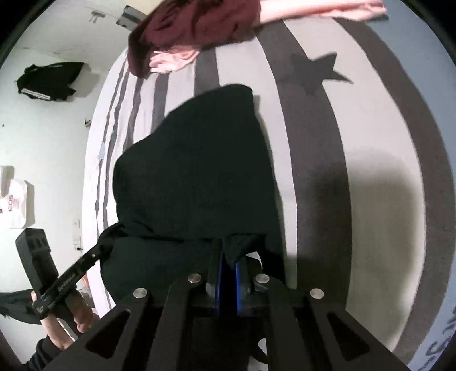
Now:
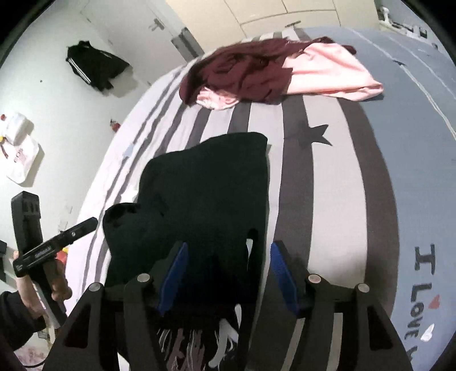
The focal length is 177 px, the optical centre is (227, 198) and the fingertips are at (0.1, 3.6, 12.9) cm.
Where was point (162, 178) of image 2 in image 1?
[135, 182]
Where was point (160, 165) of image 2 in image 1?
[127, 165]
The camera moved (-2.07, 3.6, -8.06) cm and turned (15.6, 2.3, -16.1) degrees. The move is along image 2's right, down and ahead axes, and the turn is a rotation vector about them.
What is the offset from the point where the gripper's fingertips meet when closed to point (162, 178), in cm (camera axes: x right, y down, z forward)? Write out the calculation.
In image 1: (135, 182)
Lens distortion: too large to triangulate
Estimated depth: about 28.9 cm
Right of the camera: about -11.3 cm
Down from the camera: about -3.4 cm
Offset = (right, down, depth) - fingertips = (-11.3, -3.4, 28.9) - (0.1, 3.6, 12.9) = (-11.4, -7.0, 16.0) cm
Would the fingertips close on that exact spot? no
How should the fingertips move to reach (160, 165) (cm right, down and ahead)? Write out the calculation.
In image 1: (127, 165)
Lens distortion: too large to triangulate
Estimated depth: about 31.5 cm
Right of the camera: about -12.9 cm
Down from the camera: about -6.3 cm
Offset = (right, down, depth) - fingertips = (-12.9, -6.3, 31.5) - (0.1, 3.6, 12.9) = (-13.0, -9.9, 18.6) cm
Would the fingertips close on that exact spot? no
